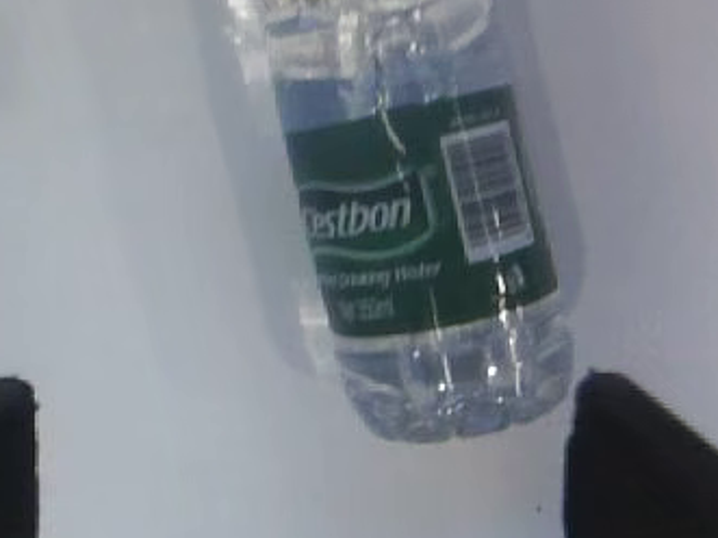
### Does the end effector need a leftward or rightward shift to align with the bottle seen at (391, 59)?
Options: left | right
right

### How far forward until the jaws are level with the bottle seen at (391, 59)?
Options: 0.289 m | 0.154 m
0.154 m

